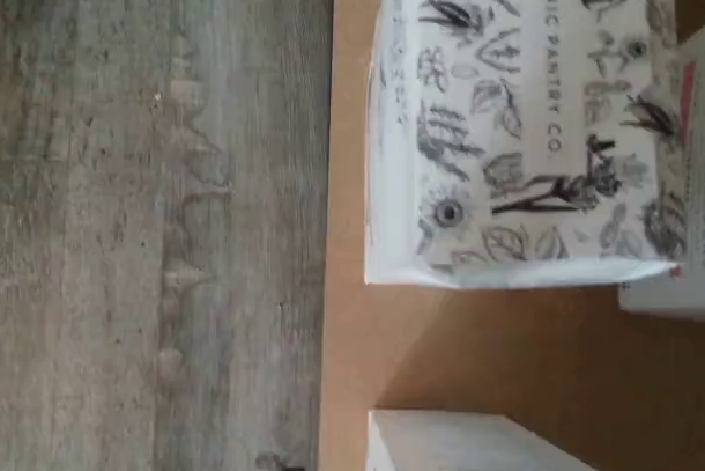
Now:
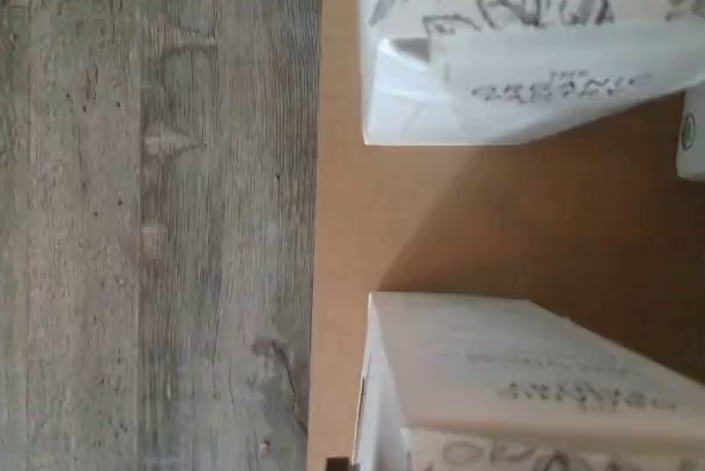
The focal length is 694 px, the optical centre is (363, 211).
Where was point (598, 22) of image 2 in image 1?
[558, 258]
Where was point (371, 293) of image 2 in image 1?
[371, 410]
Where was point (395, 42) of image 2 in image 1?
[433, 265]
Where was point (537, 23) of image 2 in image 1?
[522, 258]
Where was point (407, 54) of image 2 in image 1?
[439, 271]
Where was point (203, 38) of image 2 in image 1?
[219, 188]
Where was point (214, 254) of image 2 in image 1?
[223, 375]
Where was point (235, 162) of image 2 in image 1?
[243, 293]
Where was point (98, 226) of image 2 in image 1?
[120, 352]
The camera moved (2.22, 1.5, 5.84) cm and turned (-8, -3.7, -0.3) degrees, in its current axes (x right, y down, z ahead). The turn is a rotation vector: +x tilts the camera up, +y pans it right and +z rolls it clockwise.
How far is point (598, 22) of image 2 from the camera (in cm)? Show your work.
Same point in image 1: (558, 258)
Lens distortion: small
Corrected for the turn = (558, 258) rotated by (8, 3.7, 0.3) degrees = (607, 162)
Shift in y = 162 − 22 = 140 px
Pixels from centre = 162 − 211 = -49 px
Depth = (focal length × move down − pixels from centre × move ahead) ÷ shift = (694 × 1.5 − (-49) × 5.84) ÷ 140 = (1041 − (-286.16)) ÷ 140 = 1327.16 ÷ 140 = 9.5 cm
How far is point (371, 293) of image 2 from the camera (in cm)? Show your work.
Same point in image 1: (371, 410)
Lens distortion: small
Corrected for the turn = (371, 410) rotated by (8, 3.7, 0.3) degrees = (414, 309)
Shift in x = 414 − 371 = 43 px
Pixels from centre = 414 − 363 = 51 px
Depth = (focal length × move right − pixels from centre × move ahead) ÷ shift = (694 × 2.22 − 51 × 5.84) ÷ 43 = (1540.68 − 297.84) ÷ 43 = 1242.84 ÷ 43 = 28.9 cm
